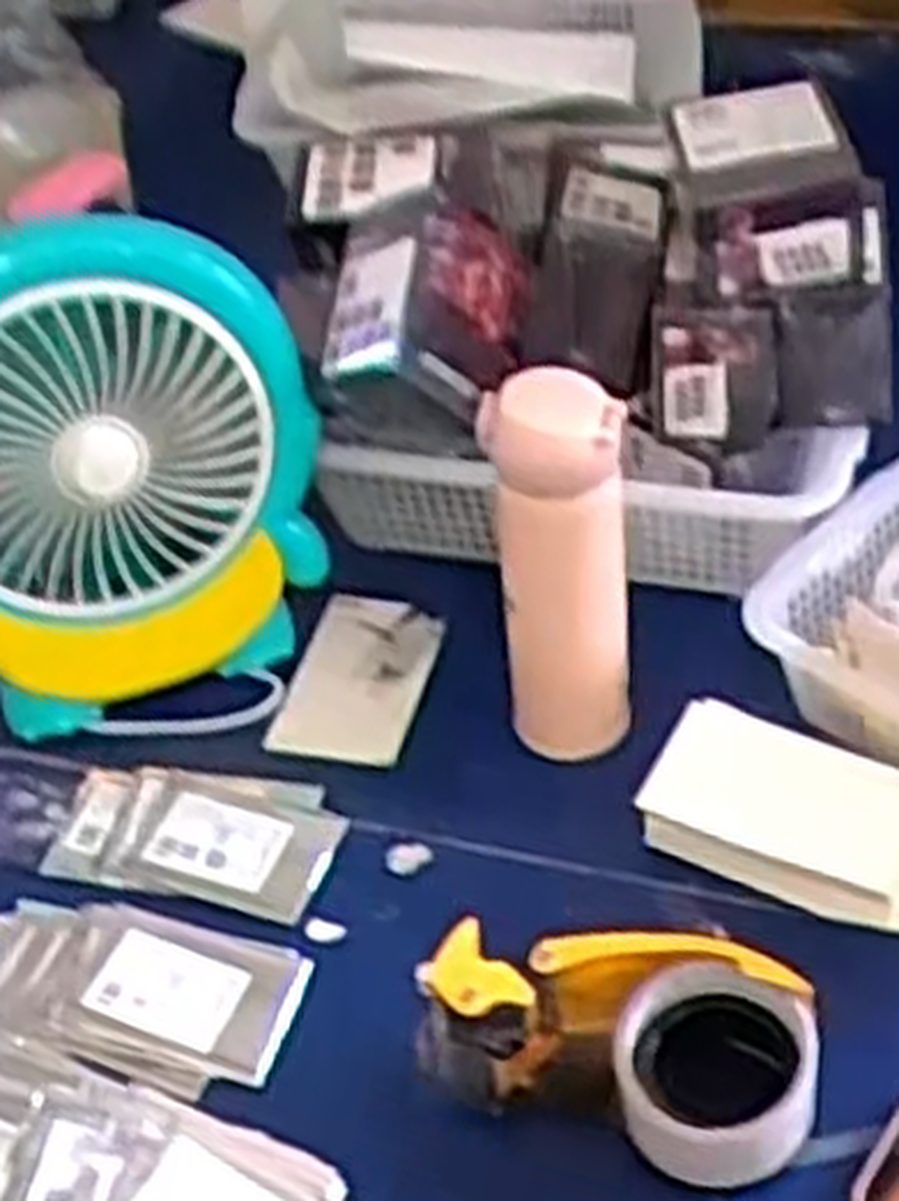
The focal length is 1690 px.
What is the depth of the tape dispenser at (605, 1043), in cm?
74.2
